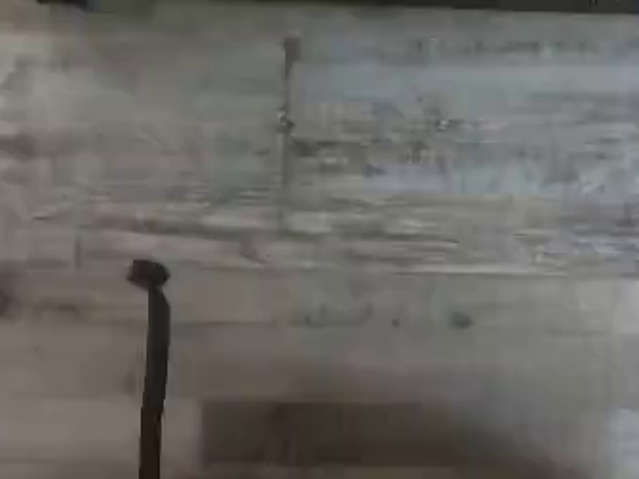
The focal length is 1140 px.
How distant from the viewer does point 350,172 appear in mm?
994

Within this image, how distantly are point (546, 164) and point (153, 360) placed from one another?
14.90 inches

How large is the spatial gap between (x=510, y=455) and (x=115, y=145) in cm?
43.3

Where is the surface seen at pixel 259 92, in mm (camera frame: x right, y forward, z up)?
(-51, 1005, 126)

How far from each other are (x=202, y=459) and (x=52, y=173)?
27.9cm

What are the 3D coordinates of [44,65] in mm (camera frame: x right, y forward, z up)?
(-237, 1018, 149)

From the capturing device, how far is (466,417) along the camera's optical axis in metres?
0.97

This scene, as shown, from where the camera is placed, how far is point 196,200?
998mm

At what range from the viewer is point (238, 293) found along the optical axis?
98.9 cm

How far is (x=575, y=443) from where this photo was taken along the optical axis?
0.96m

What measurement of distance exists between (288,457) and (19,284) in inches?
10.88

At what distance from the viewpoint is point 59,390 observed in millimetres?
991

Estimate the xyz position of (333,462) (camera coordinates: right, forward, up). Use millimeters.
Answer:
(12, 972, -192)

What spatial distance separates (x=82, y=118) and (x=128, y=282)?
0.15m

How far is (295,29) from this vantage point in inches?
39.75

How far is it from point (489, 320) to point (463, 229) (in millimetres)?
82

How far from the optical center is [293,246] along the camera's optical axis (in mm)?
990

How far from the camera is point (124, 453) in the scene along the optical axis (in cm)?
98.3
